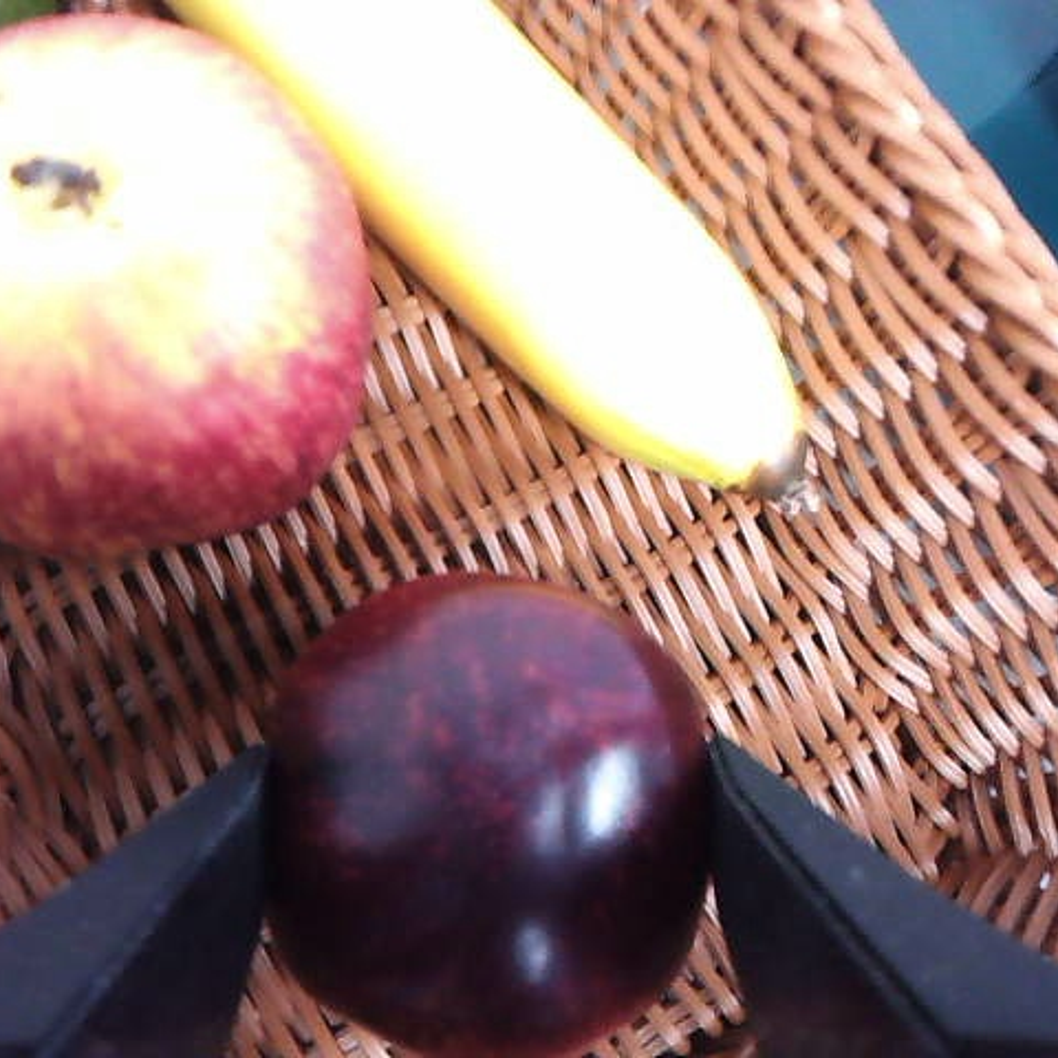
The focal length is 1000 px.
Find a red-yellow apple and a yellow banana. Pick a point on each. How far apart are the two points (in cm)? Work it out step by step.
Red-yellow apple: pixel (93, 274), depth ≈ 11.5 cm
Yellow banana: pixel (521, 223), depth ≈ 15.5 cm
Offset across the image ≈ 5.3 cm
Depth offset = 15.5 − 11.5 = 4.0 cm
Distance = √(offset across the image² + depth offset²) = √(5.3² + 4.0²) = 6.6 cm
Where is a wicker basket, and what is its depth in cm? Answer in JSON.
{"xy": [962, 463], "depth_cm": 15.3}
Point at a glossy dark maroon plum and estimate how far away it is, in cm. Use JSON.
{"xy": [488, 805], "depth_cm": 9.9}
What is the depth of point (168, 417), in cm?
11.9
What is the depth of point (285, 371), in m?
0.127
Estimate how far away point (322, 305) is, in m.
0.129
